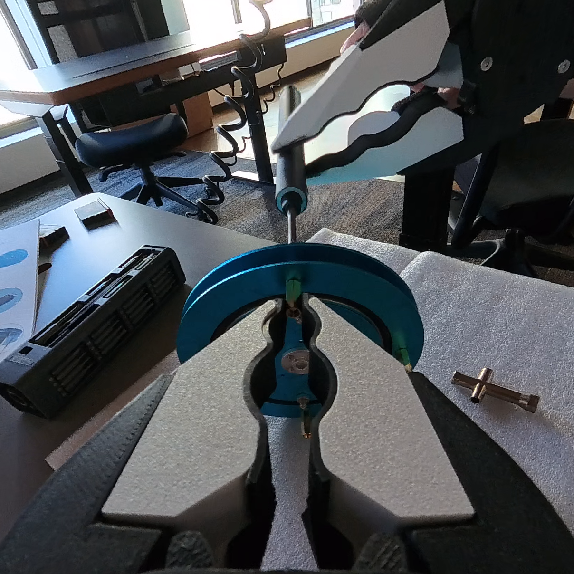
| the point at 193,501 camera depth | 0.063 m |
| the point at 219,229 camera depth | 0.460 m |
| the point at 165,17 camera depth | 3.469 m |
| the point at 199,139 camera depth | 3.418 m |
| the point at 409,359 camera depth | 0.185 m |
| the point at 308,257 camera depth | 0.158 m |
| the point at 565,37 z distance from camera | 0.200 m |
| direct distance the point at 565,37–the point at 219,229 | 0.341 m |
